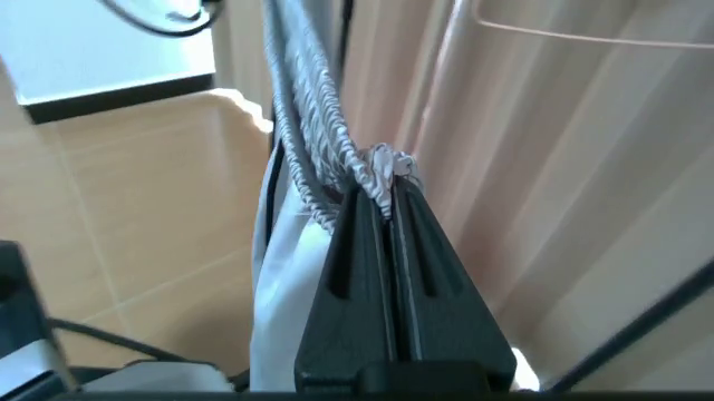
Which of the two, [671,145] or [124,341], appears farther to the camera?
[124,341]

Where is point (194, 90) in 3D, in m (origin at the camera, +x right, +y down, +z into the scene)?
(-0.775, -0.540, 1.744)

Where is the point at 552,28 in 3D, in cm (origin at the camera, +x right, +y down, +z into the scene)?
(33.2, -29.1, 59.8)

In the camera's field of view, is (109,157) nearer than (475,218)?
No

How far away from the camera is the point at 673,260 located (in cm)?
64.1

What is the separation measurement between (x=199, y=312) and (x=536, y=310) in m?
0.895

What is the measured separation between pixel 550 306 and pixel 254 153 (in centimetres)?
113.2

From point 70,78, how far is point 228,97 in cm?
63.0

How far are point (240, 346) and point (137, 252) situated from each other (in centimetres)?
46.7

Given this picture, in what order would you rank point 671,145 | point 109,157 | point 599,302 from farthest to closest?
point 109,157 > point 599,302 > point 671,145

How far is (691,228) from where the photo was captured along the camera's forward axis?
597mm

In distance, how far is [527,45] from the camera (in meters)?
0.641

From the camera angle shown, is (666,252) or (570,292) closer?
(666,252)

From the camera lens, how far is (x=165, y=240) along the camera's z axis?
1.146 m

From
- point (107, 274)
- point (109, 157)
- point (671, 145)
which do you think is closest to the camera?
point (671, 145)

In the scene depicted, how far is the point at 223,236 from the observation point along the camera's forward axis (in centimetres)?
116.1

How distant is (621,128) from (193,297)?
106.8cm

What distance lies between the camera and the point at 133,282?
3.403 ft

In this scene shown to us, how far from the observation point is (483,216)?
0.894m

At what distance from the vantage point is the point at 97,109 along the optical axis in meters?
1.598

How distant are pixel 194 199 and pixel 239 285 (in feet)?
1.294

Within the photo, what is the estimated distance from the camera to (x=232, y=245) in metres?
1.140

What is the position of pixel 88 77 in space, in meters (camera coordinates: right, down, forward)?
(-1.143, -0.537, 1.535)
